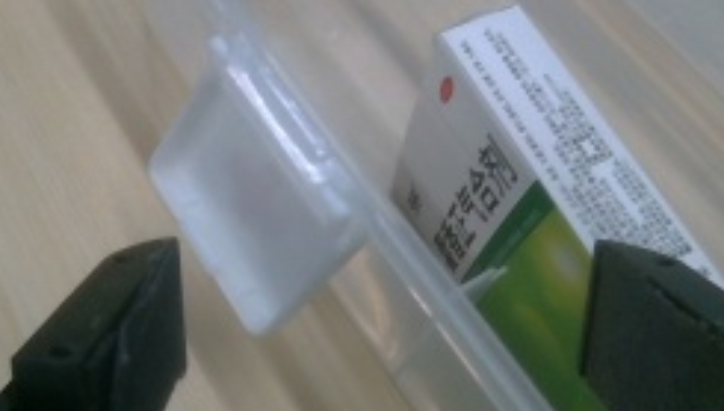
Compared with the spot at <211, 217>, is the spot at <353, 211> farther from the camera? No.
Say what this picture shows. A white and green printed carton sits in a clear plastic container on a light wood-grain surface, with dark gripper fingers at the lower edges.
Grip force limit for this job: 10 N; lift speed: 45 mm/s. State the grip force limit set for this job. The grip force limit is 10 N.
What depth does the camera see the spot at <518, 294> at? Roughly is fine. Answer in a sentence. I'd say 20 centimeters.
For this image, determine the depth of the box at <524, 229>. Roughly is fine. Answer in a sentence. The depth is 18 centimeters.
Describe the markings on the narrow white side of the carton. It is covered in lines of small dark printed text.
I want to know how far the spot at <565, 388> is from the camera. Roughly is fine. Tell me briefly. Depth: 20 centimeters.
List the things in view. Printed carton, clear plastic container with a latch, wood-grain surface, two dark gripper fingers
